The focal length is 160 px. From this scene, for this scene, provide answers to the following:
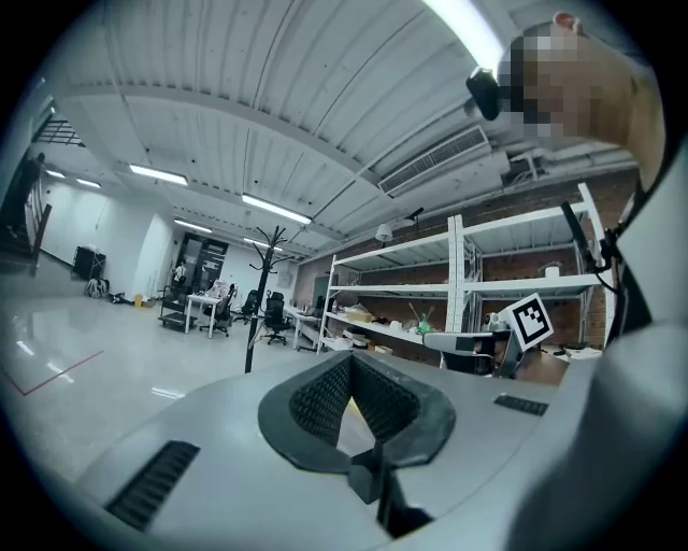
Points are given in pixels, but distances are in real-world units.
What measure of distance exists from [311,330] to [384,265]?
9.484 feet

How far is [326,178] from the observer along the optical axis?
7.089 feet

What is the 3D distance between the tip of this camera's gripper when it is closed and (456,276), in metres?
1.226

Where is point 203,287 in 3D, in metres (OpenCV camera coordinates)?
(-3.322, 0.345, 3.025)

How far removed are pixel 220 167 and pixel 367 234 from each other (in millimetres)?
2878

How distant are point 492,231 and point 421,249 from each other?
708mm

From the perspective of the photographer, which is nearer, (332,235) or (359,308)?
(359,308)

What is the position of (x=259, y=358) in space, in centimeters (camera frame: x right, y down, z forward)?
(-152.3, 150.0, 242.9)

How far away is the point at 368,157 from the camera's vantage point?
1.703 metres

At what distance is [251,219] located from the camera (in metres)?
3.847

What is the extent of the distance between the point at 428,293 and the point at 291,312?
334.3 cm

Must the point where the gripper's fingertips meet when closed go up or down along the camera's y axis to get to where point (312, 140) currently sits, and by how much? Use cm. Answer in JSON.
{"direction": "up", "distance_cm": 148.2}

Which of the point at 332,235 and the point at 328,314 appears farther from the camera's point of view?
the point at 332,235

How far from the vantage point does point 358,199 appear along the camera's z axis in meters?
2.580

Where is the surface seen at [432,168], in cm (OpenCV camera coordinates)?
(84.8, -103.7, 132.9)

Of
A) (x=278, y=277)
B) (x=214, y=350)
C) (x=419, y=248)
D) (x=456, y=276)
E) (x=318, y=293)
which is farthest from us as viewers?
(x=278, y=277)

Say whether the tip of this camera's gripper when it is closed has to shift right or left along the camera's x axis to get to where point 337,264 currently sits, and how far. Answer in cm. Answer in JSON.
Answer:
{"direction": "left", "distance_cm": 17.6}

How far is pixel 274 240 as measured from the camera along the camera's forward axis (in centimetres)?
125.6

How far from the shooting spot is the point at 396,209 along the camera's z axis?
2.625 metres

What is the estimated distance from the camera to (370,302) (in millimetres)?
2693

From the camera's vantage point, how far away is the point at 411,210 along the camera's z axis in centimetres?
208.7

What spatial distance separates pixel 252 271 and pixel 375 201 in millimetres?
5177

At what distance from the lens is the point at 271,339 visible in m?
3.378

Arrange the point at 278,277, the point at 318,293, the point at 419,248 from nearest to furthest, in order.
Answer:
the point at 419,248, the point at 318,293, the point at 278,277

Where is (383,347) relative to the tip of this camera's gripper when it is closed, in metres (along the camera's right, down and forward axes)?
(0.449, 0.882, 1.802)

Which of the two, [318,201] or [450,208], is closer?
[450,208]

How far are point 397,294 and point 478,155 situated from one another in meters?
1.847
